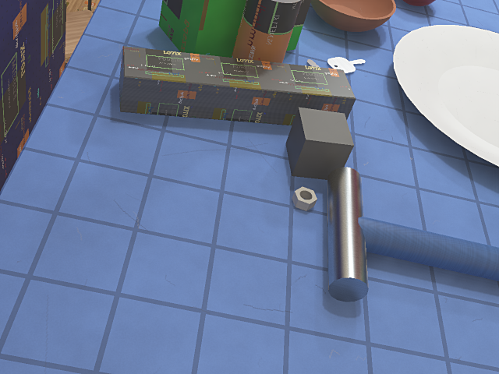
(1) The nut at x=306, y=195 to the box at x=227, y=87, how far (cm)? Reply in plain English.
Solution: Just about 11.1 cm.
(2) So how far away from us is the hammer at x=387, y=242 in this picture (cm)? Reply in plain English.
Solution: Depth: 45.2 cm.
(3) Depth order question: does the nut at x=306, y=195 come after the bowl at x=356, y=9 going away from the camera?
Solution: Nope
